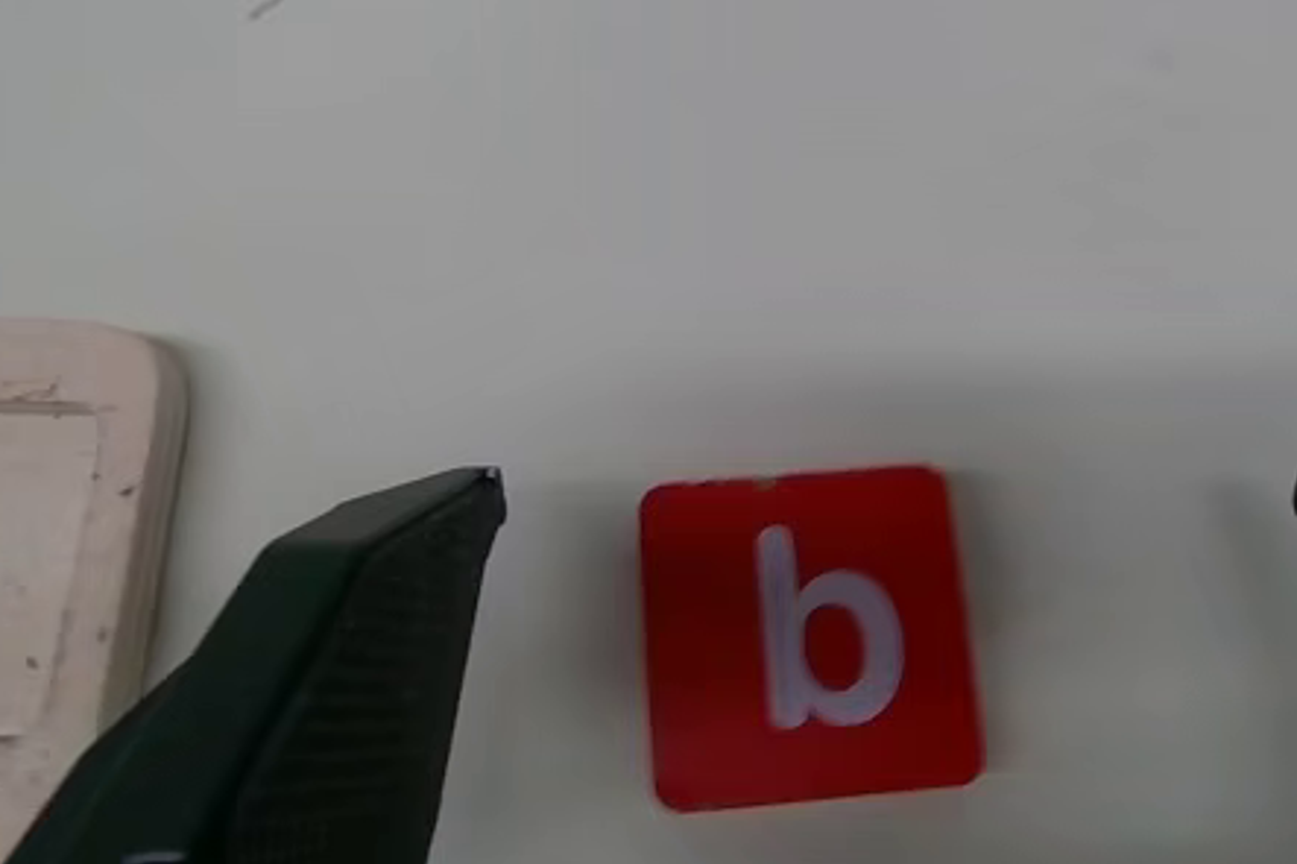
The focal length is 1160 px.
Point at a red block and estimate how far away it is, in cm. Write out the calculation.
Pixel: (809, 669)
Edges: (791, 476), (822, 797)
Size in pixels = sqrt((822 - 791)^2 + (797 - 476)^2) = 322 px
Real size ≈ 3.1 cm
Distance = focal length * real size / size in pixels = 1160 * 3.1 / 322 = 11.2 cm
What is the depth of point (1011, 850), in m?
0.11
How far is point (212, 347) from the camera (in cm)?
12.7
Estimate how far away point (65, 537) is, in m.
0.12
